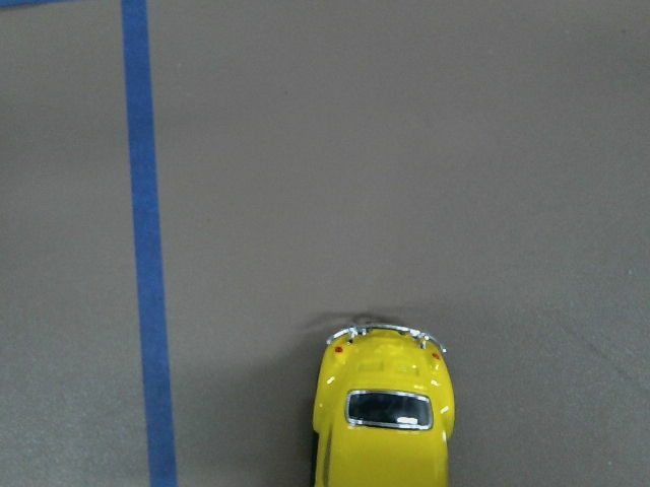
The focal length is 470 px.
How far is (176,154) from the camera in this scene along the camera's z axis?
18.8 centimetres

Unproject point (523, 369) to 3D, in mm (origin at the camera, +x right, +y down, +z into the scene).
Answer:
(76, 49, 179)

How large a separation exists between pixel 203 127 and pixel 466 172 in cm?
10.6

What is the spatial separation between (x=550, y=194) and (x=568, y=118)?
0.031 meters

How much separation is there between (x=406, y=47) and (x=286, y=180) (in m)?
0.072

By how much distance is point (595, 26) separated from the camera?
0.610ft

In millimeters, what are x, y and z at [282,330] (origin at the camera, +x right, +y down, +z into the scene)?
(-17, 35, 183)

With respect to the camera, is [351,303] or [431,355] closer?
[431,355]

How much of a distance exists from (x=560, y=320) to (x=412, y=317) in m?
0.056

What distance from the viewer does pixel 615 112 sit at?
0.603 feet

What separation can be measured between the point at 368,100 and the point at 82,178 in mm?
119

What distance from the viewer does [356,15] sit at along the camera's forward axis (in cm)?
18.9

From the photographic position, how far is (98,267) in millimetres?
186

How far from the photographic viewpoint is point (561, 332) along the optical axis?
0.589 feet

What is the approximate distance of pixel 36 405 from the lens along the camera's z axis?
0.603 ft

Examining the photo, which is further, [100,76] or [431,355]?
[100,76]

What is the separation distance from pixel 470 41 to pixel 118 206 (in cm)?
15.6

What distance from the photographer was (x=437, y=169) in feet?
0.605

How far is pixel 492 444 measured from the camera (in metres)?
0.177

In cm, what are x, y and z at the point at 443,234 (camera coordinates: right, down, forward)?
(4.6, -0.3, 18.3)
